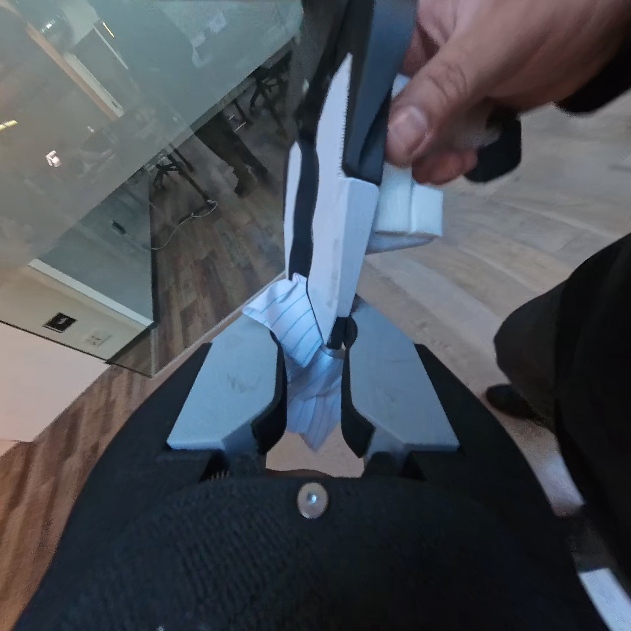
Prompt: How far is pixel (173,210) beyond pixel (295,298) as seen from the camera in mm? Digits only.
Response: 3616

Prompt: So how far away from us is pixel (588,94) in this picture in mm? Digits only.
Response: 131

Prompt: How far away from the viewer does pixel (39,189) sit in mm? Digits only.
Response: 1093

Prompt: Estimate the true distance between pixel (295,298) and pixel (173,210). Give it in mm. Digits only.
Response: 4385

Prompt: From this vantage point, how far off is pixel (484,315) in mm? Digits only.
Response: 1089

